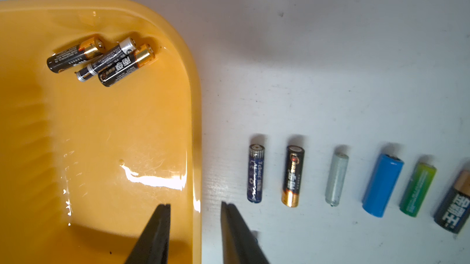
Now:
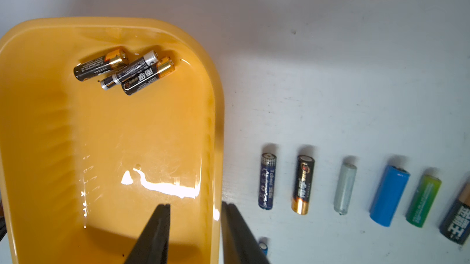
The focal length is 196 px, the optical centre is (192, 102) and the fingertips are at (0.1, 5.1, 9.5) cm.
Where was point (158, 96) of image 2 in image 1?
[138, 87]
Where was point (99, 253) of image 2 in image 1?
[85, 252]
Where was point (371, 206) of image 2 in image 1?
[364, 196]
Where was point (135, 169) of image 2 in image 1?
[119, 165]
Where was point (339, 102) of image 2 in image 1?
[329, 88]
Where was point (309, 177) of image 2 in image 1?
[298, 169]
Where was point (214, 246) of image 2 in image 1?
[195, 239]
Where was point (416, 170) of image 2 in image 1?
[410, 158]
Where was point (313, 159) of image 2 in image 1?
[303, 150]
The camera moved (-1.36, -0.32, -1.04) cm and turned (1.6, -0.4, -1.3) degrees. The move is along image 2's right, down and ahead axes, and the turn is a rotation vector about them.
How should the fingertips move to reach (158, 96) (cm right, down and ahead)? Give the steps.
Same point in image 1: (138, 87)
Lens distortion: small
Without the rotation = (138, 87) rotated by (-1.6, 0.4, 1.3) degrees = (140, 91)
Parallax in x = 140 - 158 = -18 px
Pixels from centre = 140 - 192 = -52 px
Depth = (focal length * move right - pixels from centre * move ahead) / parallax = (196 * (-1.36) - (-52) * (-1.04)) / (-18) = (-266.56 - 54.08) / (-18) = -320.64 / (-18) = 17.8 cm
Right of the camera = (x - centre x) * depth / focal length = (158 - 192) * 17.8 / 196 = -3.1 cm
Down from the camera = (y - centre y) * depth / focal length = (96 - 102) * 17.8 / 196 = -0.5 cm
From the fingertips = (right, down, depth) - fingertips = (-3.1, -0.5, 17.8) - (0.1, 5.1, 9.5) = (-3.2, -5.6, 8.3) cm
Between the fingers? no
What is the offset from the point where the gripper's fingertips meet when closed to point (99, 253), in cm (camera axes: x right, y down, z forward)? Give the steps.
Same point in image 1: (85, 252)
Lens distortion: small
Without the rotation = (85, 252) rotated by (-1.6, 0.4, 1.3) degrees = (81, 258)
Parallax in x = 81 - 99 = -18 px
Pixels from centre = 81 - 192 = -111 px
Depth = (focal length * move right - pixels from centre * move ahead) / parallax = (196 * (-1.36) - (-111) * (-1.04)) / (-18) = (-266.56 - 115.44) / (-18) = -382 / (-18) = 21.2 cm
Right of the camera ~ -10.1 cm
Down from the camera ~ 15.3 cm
From the fingertips = (right, down, depth) - fingertips = (-10.1, 15.3, 21.2) - (0.1, 5.1, 9.5) = (-10.2, 10.2, 11.7) cm
Between the fingers? no
